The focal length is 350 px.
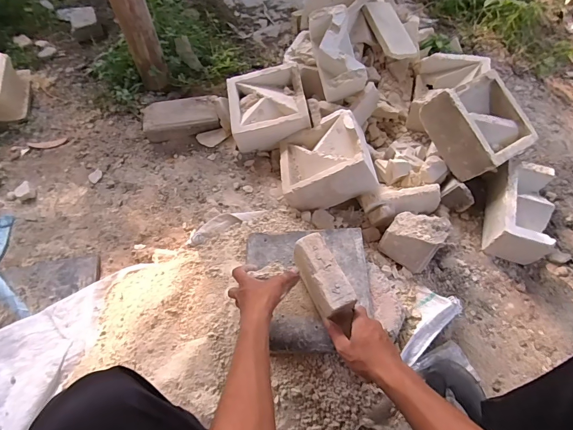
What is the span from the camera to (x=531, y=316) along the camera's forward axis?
2.306ft

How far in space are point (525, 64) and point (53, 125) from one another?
1.473 meters

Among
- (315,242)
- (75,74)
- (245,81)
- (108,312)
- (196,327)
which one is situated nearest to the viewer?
(315,242)

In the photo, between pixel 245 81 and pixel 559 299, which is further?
pixel 245 81

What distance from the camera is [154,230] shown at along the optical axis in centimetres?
85.7

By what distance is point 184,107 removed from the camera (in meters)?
0.989

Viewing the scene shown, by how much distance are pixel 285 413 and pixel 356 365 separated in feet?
0.593

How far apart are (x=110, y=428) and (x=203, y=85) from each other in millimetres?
1003

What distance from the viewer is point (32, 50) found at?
1272 millimetres

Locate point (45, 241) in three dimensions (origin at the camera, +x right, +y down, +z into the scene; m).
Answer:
(-0.592, 0.064, 0.860)

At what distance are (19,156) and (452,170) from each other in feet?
3.914

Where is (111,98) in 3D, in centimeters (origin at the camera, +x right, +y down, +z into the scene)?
(-54.9, -36.6, 110.0)

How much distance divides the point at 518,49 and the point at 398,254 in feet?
2.813

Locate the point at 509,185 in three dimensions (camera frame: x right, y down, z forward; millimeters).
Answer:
(478, -63, 749)

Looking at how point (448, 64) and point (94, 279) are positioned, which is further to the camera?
point (448, 64)

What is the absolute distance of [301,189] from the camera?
2.601ft

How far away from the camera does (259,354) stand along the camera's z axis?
1.411ft

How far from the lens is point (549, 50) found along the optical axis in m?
1.110

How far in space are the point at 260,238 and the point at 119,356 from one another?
0.351 meters

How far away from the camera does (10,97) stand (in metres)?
1.089

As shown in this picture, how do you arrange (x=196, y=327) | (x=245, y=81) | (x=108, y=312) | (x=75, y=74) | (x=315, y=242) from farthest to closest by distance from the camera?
(x=75, y=74), (x=245, y=81), (x=108, y=312), (x=196, y=327), (x=315, y=242)

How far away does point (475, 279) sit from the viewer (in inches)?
29.57

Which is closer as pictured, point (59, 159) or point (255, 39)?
point (59, 159)
